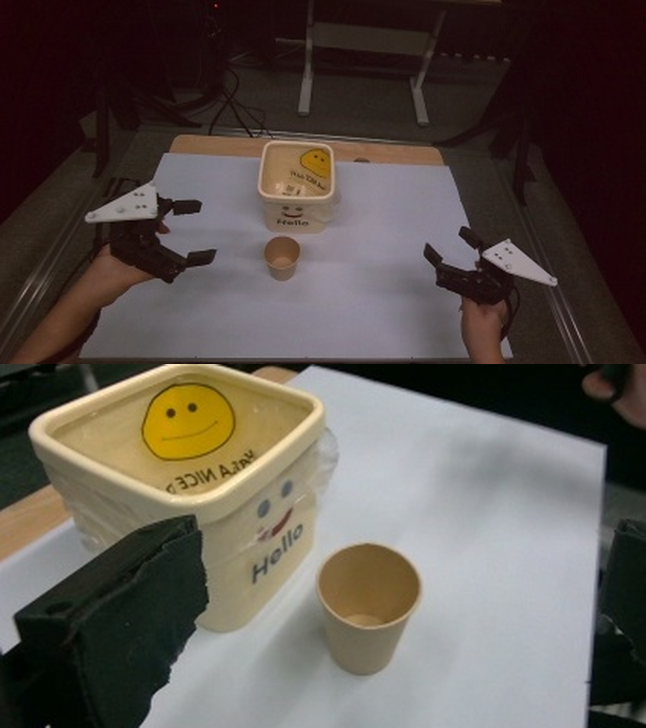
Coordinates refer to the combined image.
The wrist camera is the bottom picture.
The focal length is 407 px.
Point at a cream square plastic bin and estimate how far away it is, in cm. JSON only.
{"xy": [177, 480], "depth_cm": 39.4}
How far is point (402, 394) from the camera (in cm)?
68.0
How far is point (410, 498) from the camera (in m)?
0.47
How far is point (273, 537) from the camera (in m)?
0.32
